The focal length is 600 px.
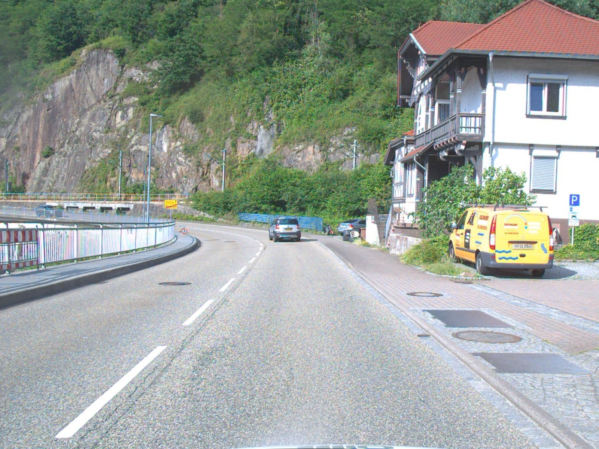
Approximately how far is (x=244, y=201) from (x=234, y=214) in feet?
19.7

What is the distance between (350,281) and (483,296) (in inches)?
165

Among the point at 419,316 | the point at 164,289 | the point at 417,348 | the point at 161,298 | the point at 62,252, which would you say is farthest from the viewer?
the point at 62,252

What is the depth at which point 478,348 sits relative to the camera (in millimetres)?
7388

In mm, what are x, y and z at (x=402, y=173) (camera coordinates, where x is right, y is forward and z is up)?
(5416, 31707, 2568)

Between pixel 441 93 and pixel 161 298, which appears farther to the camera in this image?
pixel 441 93

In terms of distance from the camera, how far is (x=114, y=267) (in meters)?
17.8

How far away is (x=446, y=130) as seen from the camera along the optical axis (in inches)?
1002

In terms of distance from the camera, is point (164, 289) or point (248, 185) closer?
point (164, 289)

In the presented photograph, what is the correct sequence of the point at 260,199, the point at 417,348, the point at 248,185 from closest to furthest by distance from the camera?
the point at 417,348
the point at 260,199
the point at 248,185

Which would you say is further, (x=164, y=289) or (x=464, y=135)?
(x=464, y=135)

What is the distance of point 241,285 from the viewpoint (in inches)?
594

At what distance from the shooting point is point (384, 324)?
9.33m

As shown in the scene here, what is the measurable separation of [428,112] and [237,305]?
19.8 metres

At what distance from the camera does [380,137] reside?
7459 centimetres

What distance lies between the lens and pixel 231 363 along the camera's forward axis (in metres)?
6.78

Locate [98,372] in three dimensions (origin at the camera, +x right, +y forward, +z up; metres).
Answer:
(-2.13, 6.45, -1.50)

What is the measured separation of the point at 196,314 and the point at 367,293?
457cm

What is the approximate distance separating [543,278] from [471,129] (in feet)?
32.9

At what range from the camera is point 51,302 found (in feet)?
38.5

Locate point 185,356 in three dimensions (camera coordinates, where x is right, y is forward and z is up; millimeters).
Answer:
(-1340, 7180, -1489)

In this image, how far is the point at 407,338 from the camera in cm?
830

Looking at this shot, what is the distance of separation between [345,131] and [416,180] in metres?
50.1
